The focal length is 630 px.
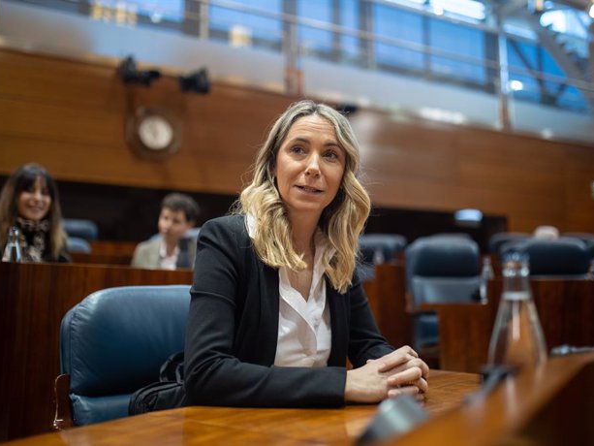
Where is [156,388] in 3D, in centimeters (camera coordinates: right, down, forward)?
(-31, 36, 140)

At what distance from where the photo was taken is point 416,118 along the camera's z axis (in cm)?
793

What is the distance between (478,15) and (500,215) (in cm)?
273

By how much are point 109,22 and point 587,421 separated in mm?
6183

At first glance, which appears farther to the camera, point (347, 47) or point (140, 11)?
point (347, 47)

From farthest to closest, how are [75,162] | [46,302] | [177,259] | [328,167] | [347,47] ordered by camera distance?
[347,47] → [75,162] → [177,259] → [46,302] → [328,167]

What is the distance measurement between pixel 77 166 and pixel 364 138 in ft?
10.8

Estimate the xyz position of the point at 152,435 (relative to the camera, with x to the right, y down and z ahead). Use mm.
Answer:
(-198, 292, 870)

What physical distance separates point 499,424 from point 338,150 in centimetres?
120

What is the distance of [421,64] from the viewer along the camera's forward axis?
26.4 feet

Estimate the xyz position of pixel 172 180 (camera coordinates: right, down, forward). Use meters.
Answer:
(-1.25, -0.43, 6.40)

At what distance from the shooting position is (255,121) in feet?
22.6

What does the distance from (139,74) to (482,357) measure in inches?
170

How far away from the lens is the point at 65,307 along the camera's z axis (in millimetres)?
2453

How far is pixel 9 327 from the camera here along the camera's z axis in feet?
7.85

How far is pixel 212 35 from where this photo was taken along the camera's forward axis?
662 cm

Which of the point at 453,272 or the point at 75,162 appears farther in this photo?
the point at 75,162

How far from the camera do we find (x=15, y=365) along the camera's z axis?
7.86ft

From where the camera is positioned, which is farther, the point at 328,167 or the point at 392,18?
the point at 392,18

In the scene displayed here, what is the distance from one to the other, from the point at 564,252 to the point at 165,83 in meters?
4.22

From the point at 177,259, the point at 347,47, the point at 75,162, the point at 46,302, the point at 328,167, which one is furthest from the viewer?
the point at 347,47

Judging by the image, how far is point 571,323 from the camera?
276 centimetres

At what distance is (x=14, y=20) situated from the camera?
5.71 meters
